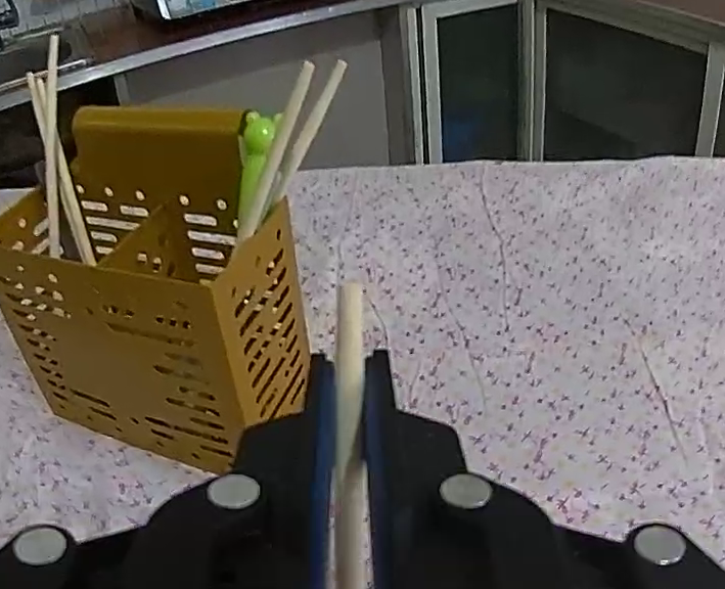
The estimated depth of the spot at pixel <715, 514> from the camera is 260 millimeters.
The estimated depth of the spot at pixel <583, 66> from the camera is 1284 millimeters.
The estimated depth of the spot at pixel <631, 137> from the camera is 1259 millimeters.
